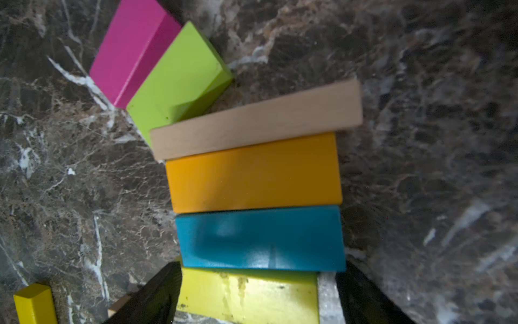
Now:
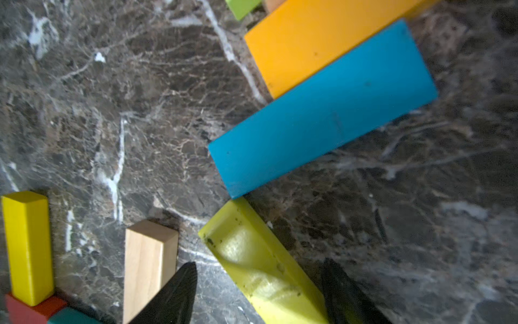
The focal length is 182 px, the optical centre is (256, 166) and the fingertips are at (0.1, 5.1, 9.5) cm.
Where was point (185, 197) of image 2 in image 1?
[151, 272]
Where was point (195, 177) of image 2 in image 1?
[155, 254]
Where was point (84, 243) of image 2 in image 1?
[84, 321]
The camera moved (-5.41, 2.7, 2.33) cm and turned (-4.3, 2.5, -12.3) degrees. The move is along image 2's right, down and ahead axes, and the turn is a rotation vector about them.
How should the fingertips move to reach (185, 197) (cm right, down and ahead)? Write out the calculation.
Same point in image 1: (151, 272)
Lens distortion: small
With the camera's turn undone = (151, 272) rotated by (4.3, -2.5, 12.3) degrees = (125, 232)
Shift in x = 125 - 185 = -60 px
Pixels from centre = 125 - 256 = -131 px
Depth = (focal length * move right - pixels from centre * move ahead) / shift = (182 * (-5.41) - (-131) * 2.33) / (-60) = (-984.62 - (-305.23)) / (-60) = -679.39 / (-60) = 11.3 cm
Right of the camera = (x - centre x) * depth / focal length = (185 - 256) * 11.3 / 182 = -4.4 cm
Down from the camera = (y - centre y) * depth / focal length = (197 - 166) * 11.3 / 182 = 1.9 cm
Offset = (right, down, depth) - fingertips = (-4.4, 1.9, 11.3) - (0.1, 5.1, 9.5) = (-4.5, -3.2, 1.8) cm
If I closed now, would that point be between the fingertips? no
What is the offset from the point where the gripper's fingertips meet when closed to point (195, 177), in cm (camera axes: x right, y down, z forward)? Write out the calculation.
Same point in image 1: (155, 254)
Lens distortion: small
With the camera's turn undone = (155, 254) rotated by (4.3, -2.5, 12.3) degrees = (132, 216)
Shift in x = 132 - 195 = -63 px
Pixels from centre = 132 - 256 = -124 px
Depth = (focal length * move right - pixels from centre * move ahead) / shift = (182 * (-5.41) - (-124) * 2.33) / (-63) = (-984.62 - (-288.92)) / (-63) = -695.7 / (-63) = 11.0 cm
Right of the camera = (x - centre x) * depth / focal length = (195 - 256) * 11.0 / 182 = -3.7 cm
Down from the camera = (y - centre y) * depth / focal length = (177 - 166) * 11.0 / 182 = 0.7 cm
Offset = (right, down, depth) - fingertips = (-3.7, 0.7, 11.0) - (0.1, 5.1, 9.5) = (-3.8, -4.4, 1.5) cm
If I closed now, would that point be between the fingertips? no
